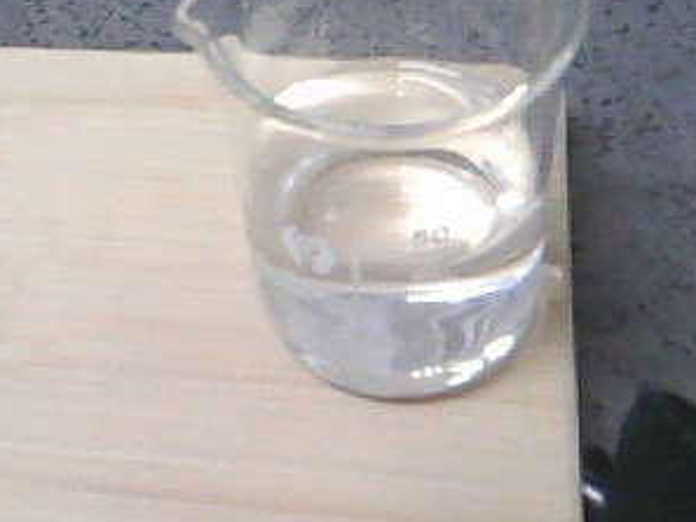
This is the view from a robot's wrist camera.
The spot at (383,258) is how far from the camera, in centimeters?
15.7 centimeters
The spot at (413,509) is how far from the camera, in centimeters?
16.4 centimeters
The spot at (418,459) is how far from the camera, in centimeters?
16.9 centimeters
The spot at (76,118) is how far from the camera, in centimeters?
22.0 centimeters
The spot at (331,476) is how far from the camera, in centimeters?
16.8 centimeters
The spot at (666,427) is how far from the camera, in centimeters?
11.1 centimeters
